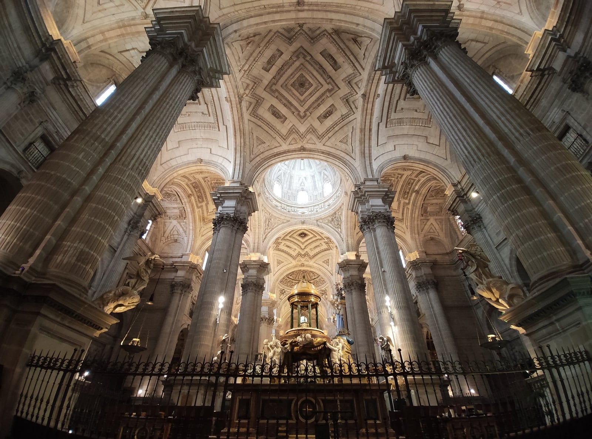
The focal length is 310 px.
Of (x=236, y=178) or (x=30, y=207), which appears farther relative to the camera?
(x=236, y=178)

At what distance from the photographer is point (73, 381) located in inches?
210

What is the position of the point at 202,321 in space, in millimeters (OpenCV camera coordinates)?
(-3242, 3564, 10680)

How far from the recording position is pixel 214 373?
14.3ft

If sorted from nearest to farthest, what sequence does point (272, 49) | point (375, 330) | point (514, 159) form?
point (514, 159), point (272, 49), point (375, 330)

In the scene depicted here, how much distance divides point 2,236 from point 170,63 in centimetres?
619

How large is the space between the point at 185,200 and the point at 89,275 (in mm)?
16409

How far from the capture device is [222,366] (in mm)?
10070

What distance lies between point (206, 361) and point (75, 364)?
6.45 metres

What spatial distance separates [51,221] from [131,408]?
3398 mm

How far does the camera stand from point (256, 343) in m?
17.3

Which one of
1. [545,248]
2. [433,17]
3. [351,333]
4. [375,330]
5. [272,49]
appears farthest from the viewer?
[375,330]

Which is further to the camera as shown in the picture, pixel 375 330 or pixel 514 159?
pixel 375 330

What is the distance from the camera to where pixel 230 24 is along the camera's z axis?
1207cm

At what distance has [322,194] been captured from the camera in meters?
25.4

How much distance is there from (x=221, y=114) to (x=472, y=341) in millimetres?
18398

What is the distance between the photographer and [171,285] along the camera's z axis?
19.7 m

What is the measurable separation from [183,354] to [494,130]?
35.8 ft

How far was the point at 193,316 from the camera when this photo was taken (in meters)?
11.0

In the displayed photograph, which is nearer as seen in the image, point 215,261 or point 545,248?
point 545,248

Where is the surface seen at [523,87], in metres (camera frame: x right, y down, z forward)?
(8.29, -4.82, 11.18)

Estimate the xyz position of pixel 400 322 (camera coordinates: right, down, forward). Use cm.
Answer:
(381, 375, 1116)

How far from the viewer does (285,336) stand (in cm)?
1086
